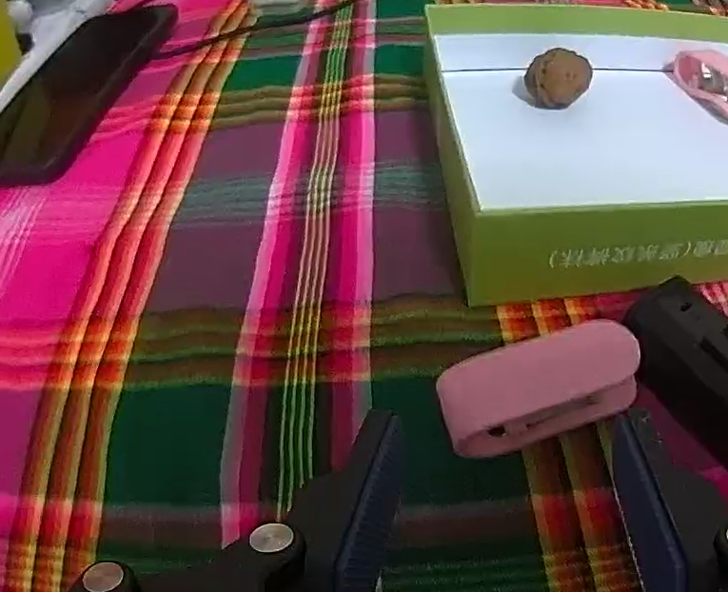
Prompt: What is the distance between the camera and the dark phone located at (65, 95)? Report lengths in inches.
Response: 10.8

Prompt: What's the camera depth reading for the shallow green box located at (697, 247)? Report lengths in inches.
Response: 5.9

Prompt: What is the depth separation between the plaid tablecloth located at (241, 295) and pixel (606, 128), the farther of the two? Report lengths in inches.
Response: 1.6

Prompt: The pink clip located at (714, 86) — depth? Report lengths in inches.
Response: 8.8

Prompt: Determine whether pixel (245, 483) is positioned at a distance of less than 3.9 inches from the camera. (yes/no)
Response: No.

Prompt: how far away is the pink stapler-like case located at (540, 385) from the camera in this shot
Report lengths in inches.
Response: 4.9

